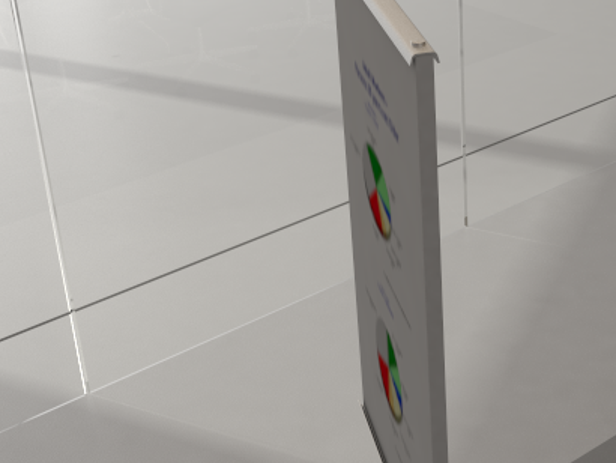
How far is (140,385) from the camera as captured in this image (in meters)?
5.03

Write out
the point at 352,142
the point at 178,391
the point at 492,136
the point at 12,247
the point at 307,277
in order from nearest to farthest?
the point at 352,142, the point at 12,247, the point at 178,391, the point at 307,277, the point at 492,136

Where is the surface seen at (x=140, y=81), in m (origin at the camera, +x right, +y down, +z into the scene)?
(-0.57, -0.52, 4.70)

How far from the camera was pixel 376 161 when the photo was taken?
238 cm

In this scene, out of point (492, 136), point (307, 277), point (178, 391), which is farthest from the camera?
point (492, 136)

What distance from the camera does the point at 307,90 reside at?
5.14m

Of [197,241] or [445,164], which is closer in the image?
[197,241]

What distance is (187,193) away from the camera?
497 cm

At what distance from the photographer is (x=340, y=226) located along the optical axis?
5.48m

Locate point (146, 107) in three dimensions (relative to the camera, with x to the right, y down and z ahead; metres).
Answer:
(-0.56, -0.43, 4.74)

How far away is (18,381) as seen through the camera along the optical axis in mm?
4809

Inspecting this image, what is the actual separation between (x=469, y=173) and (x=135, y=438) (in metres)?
1.97

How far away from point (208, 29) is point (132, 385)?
52.8 inches

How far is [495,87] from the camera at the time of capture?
5753mm

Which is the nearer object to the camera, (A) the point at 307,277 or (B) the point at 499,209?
(A) the point at 307,277

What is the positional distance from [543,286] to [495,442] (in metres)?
1.09

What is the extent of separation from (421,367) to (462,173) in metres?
3.63

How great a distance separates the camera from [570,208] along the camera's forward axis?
19.8 feet

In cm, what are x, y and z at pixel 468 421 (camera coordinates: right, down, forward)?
(56, 67, 464)

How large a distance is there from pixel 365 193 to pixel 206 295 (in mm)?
2702

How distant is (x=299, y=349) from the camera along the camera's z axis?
5156 mm

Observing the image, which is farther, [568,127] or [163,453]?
[568,127]

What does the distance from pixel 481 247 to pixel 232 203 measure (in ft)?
4.07
